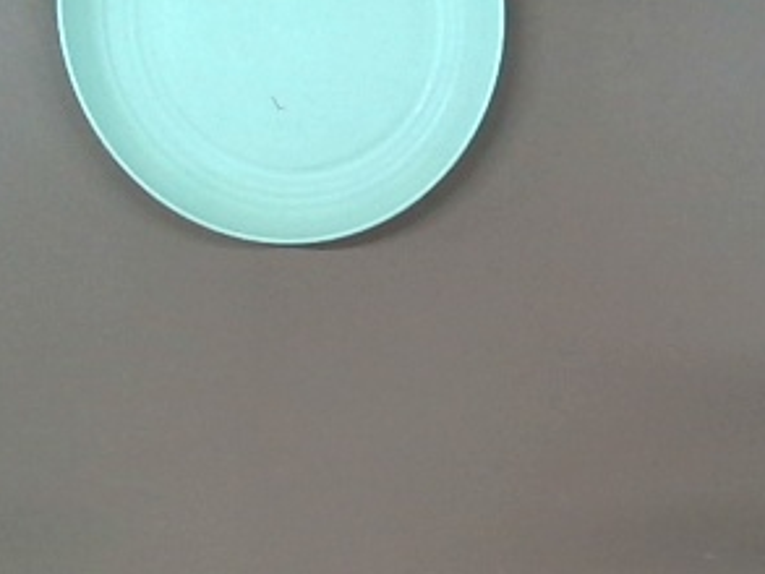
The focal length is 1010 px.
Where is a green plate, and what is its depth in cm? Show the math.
Pixel: (278, 11)
Opposite edges: (56, 15), (505, 15)
Size in the image = 505 - 56 = 449 px
Real size ≈ 23.0 cm
Depth = focal length * real size / size in the image = 1010 * 23.0 / 449 = 51.7 cm
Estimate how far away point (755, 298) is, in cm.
57.3
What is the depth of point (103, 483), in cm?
60.1
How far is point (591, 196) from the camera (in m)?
0.56
